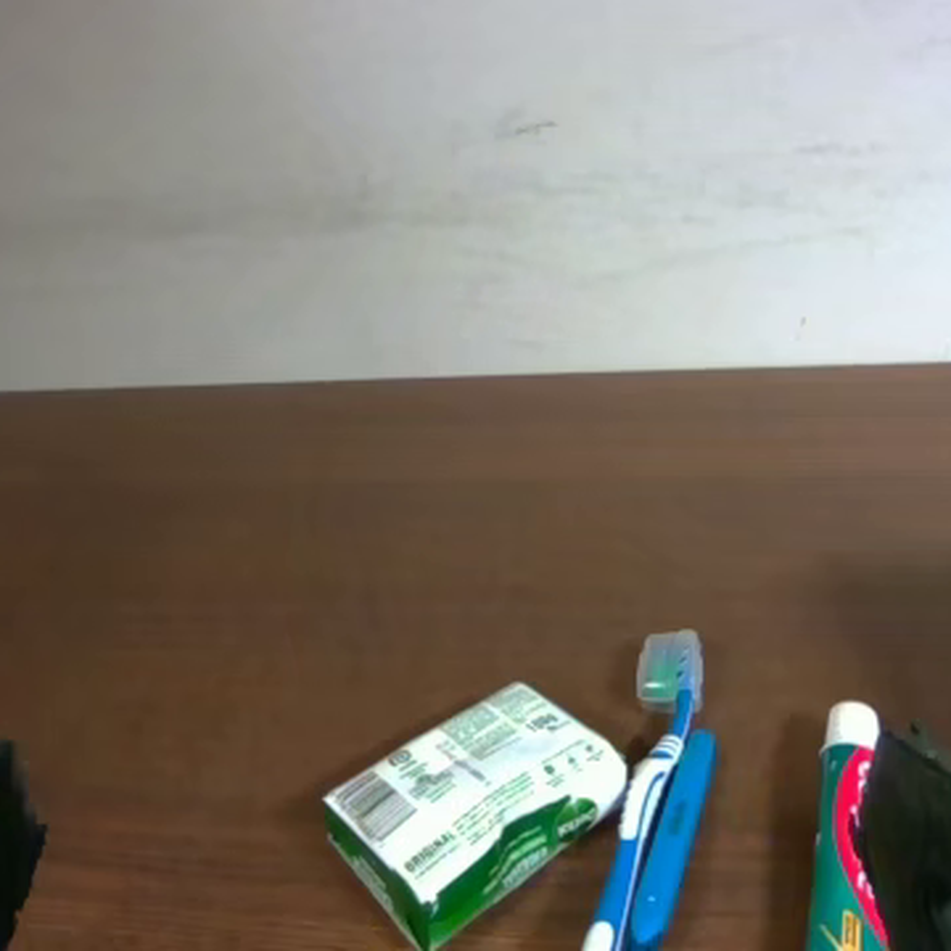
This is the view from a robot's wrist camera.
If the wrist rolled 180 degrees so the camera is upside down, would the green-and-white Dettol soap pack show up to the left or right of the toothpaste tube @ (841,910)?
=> right
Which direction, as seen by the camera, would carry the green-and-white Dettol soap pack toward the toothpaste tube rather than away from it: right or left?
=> right
